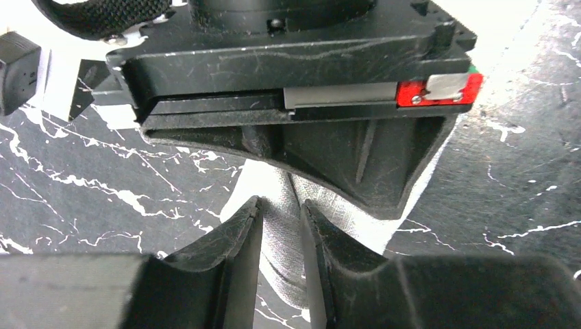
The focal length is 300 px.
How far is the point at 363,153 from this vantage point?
0.366ft

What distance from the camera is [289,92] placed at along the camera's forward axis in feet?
0.24

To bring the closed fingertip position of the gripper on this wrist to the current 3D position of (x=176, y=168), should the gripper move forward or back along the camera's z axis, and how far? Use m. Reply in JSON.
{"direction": "forward", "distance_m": 0.058}

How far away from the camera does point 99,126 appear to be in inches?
8.66

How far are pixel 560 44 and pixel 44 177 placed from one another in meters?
0.36

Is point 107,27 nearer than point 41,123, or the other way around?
point 107,27

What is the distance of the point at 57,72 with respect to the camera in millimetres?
102

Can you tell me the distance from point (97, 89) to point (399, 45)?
0.225 ft

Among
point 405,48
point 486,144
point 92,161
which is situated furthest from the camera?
point 92,161

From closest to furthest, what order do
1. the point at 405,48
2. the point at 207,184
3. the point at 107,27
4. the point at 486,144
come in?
the point at 405,48 → the point at 107,27 → the point at 486,144 → the point at 207,184

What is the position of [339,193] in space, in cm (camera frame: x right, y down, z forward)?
(2.4, 1.2, 13.1)

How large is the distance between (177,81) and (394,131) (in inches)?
3.01

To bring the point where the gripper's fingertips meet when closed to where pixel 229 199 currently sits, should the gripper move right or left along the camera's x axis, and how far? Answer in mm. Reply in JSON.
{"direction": "left", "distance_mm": 35}

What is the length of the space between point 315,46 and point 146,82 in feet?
0.13

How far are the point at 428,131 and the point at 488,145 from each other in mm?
69

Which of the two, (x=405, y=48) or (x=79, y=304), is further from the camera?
(x=405, y=48)

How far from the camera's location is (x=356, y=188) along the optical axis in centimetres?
13.0

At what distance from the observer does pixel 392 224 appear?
155 millimetres

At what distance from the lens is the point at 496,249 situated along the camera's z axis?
0.15 metres

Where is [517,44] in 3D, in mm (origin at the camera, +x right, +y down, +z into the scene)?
(104, -55, 131)

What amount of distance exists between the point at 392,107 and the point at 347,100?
0.01m

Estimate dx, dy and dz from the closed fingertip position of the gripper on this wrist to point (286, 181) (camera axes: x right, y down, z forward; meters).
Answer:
(0.003, -0.010, 0.001)

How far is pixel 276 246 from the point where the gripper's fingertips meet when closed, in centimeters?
2.4

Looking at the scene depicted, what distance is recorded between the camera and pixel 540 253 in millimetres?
149

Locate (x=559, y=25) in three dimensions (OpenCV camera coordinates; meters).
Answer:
(0.117, -0.061, 0.125)

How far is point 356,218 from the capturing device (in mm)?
149

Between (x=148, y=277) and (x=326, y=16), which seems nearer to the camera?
(x=148, y=277)
